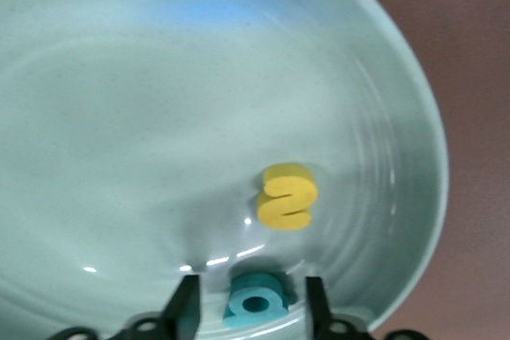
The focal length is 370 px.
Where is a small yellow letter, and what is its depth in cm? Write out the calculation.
Pixel: (290, 192)
Endpoints: (258, 196), (317, 196)
Apparent size = 317 − 258 = 59 px
Physical size ≈ 2.1 cm
Distance from the camera = focal length × physical size / apparent size = 370 × 2.1 / 59 = 13.2 cm
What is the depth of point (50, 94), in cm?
10.8
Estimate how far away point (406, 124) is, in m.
0.103
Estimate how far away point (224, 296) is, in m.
0.164
